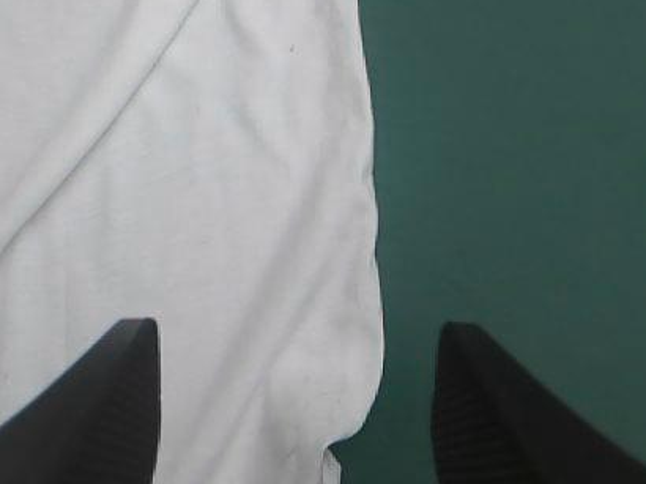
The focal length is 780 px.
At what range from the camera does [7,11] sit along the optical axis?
1.219 ft

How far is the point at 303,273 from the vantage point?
345 mm

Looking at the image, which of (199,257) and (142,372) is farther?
(199,257)

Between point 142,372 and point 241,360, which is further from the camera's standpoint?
point 241,360

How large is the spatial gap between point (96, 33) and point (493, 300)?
0.225m

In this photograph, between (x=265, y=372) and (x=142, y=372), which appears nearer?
(x=142, y=372)

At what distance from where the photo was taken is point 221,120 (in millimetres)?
356

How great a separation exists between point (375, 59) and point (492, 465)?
0.957 ft

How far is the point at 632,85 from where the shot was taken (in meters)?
0.360

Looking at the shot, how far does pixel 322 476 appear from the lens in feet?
1.122

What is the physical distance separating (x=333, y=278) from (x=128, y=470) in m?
0.247

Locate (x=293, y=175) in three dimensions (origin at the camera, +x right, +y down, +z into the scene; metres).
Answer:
(-0.013, -0.030, 0.347)

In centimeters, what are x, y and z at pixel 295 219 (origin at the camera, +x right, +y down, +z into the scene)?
(-1.2, -1.0, 34.6)

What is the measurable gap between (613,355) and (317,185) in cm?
14.6

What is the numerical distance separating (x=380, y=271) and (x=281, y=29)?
12.5 cm

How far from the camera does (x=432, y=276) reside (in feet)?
1.158

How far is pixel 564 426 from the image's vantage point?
9.2cm

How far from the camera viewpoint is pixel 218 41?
14.46 inches

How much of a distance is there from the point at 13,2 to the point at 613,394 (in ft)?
1.087

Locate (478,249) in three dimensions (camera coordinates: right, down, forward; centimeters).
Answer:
(6.9, 0.3, 35.4)

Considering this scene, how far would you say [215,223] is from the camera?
345 mm
